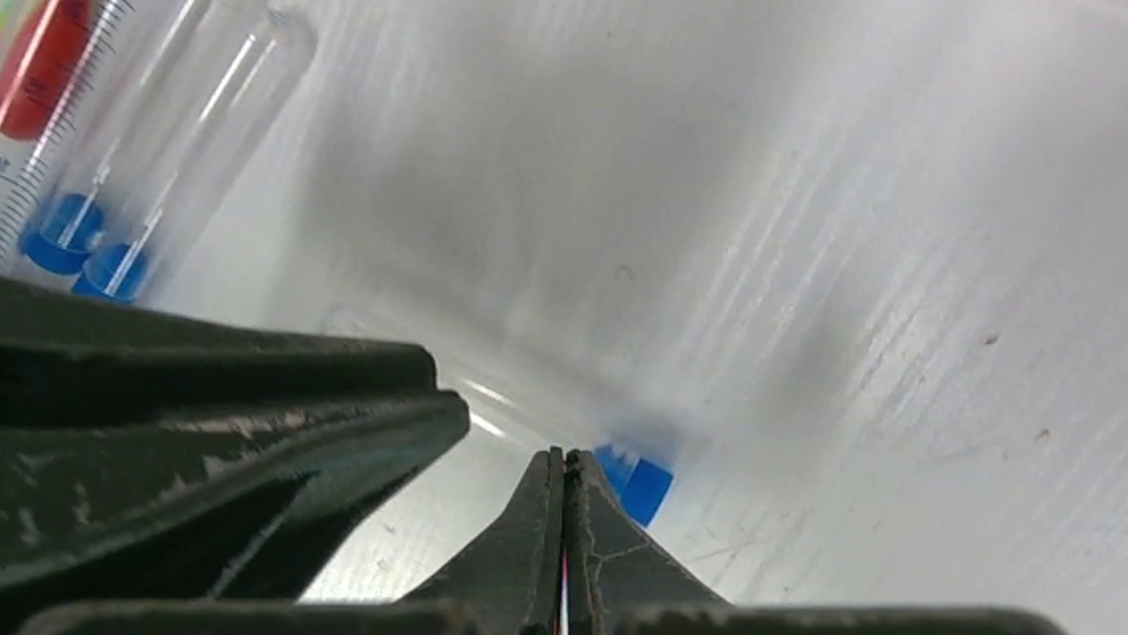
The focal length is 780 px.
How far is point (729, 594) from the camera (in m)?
0.17
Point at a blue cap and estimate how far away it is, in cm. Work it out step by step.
Location: (76, 212)
Opposite edges: (46, 270), (84, 198)
Size in the image = sqrt((84 - 46)^2 + (270 - 198)^2) = 81 px
Physical size ≈ 1.9 cm
Distance from the camera = focal length * physical size / size in the image = 780 * 1.9 / 81 = 18.3 cm
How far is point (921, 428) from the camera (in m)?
0.15
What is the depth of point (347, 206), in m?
0.17
